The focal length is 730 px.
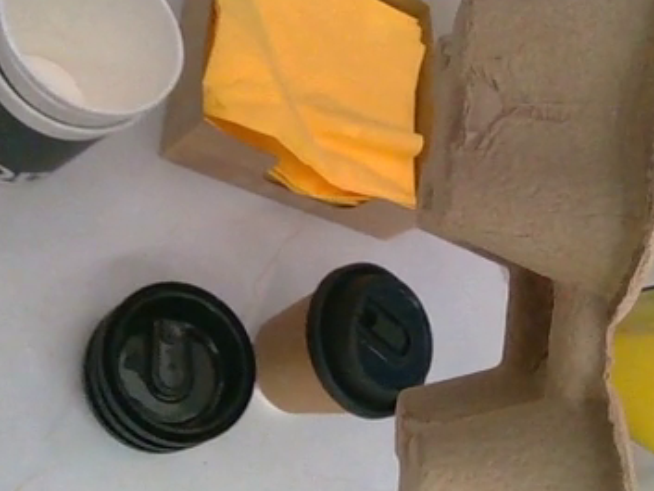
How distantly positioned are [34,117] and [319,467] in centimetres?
29.2

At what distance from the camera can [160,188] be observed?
47.1 centimetres

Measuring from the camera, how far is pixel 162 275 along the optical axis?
0.453 m

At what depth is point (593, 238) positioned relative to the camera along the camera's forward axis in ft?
0.536

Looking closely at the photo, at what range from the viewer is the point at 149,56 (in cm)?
34.6

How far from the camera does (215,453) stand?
0.442 m

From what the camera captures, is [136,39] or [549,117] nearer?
[549,117]

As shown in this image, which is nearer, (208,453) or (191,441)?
(191,441)

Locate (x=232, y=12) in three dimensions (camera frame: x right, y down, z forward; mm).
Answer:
(-63, -155, 474)

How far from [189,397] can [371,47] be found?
32.8 centimetres

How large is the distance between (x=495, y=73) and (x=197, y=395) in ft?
0.945

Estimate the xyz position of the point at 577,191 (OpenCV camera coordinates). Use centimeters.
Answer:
(5.6, -1.2, 16.5)

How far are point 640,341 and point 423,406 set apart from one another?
6.6 cm

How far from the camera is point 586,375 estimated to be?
17.5cm

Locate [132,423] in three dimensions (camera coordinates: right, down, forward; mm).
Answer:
(-98, 89, 367)

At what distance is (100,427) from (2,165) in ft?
0.497

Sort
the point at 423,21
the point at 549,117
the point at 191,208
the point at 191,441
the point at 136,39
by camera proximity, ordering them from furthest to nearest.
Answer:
the point at 423,21 → the point at 191,208 → the point at 191,441 → the point at 136,39 → the point at 549,117

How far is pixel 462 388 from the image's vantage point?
217mm

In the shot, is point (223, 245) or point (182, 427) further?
point (223, 245)

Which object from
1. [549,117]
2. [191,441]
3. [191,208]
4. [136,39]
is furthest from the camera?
[191,208]

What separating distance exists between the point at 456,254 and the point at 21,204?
1.222 feet

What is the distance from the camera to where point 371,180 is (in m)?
0.529

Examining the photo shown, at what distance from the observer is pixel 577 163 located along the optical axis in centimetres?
16.5
